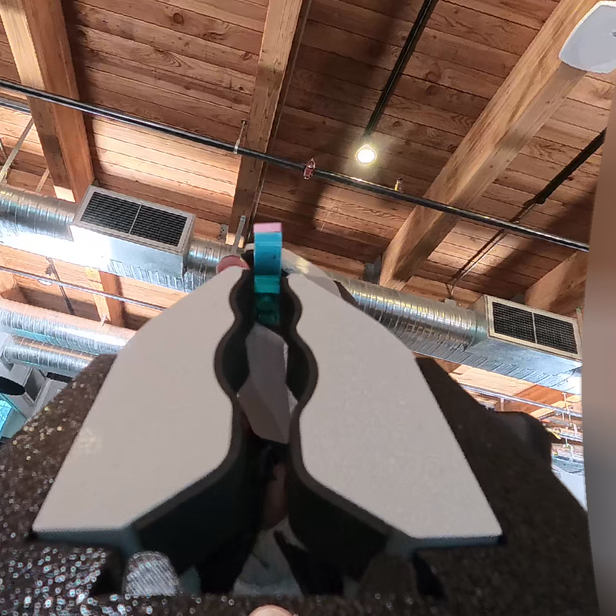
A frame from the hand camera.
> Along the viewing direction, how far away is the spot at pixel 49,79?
8.0 ft
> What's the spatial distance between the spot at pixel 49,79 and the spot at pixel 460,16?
7.0 ft
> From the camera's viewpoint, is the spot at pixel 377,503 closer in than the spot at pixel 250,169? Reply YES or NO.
YES
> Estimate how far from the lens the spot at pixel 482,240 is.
12.0 ft
